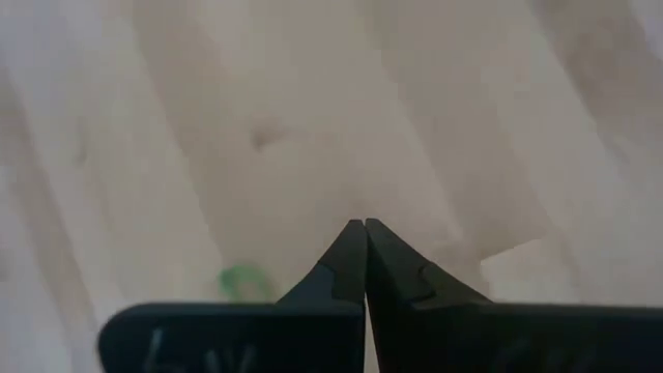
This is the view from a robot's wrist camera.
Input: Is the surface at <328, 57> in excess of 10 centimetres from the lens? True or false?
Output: True.
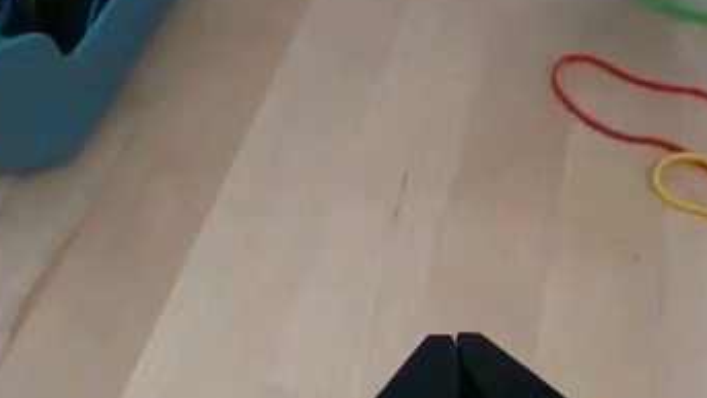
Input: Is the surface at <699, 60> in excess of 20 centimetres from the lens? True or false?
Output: True.
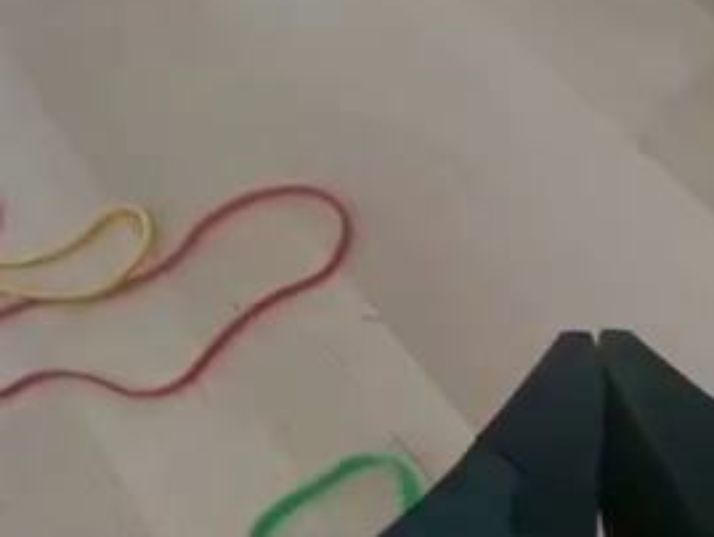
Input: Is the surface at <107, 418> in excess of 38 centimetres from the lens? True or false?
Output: False.
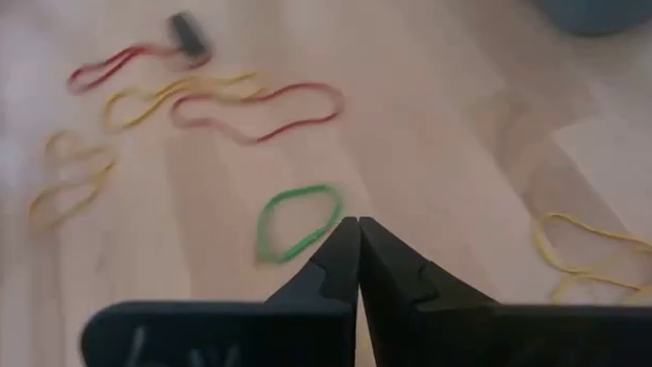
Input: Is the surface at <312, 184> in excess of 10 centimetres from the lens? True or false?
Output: True.
